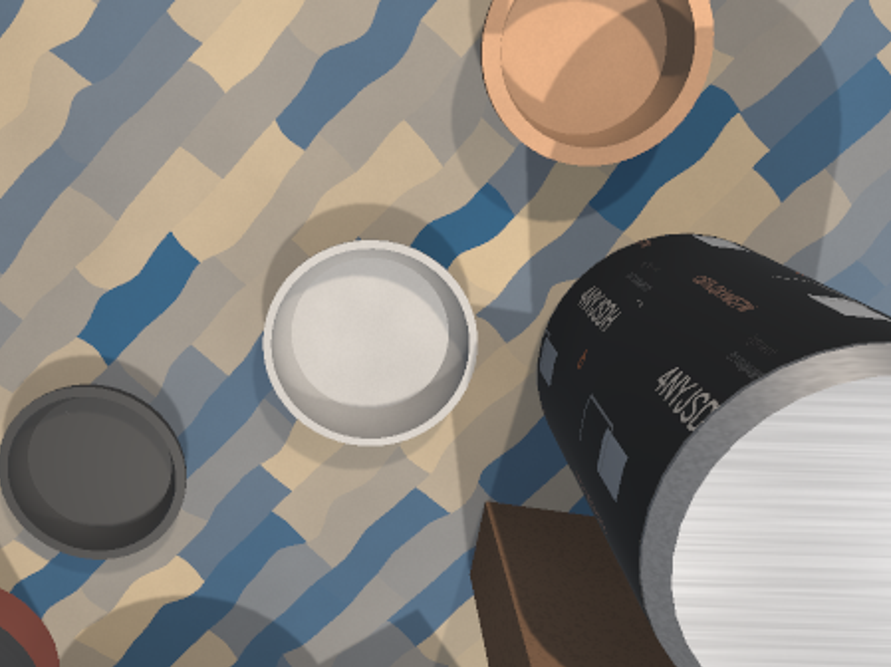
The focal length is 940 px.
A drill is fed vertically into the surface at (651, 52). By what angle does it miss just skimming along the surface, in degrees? approx. 90 degrees
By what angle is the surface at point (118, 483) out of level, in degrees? approx. 0 degrees
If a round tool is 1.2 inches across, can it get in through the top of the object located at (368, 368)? yes
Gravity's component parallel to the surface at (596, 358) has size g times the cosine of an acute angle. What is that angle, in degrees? approx. 0 degrees
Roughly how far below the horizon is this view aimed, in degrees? approx. 73 degrees
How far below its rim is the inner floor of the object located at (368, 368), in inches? approx. 0.4 inches
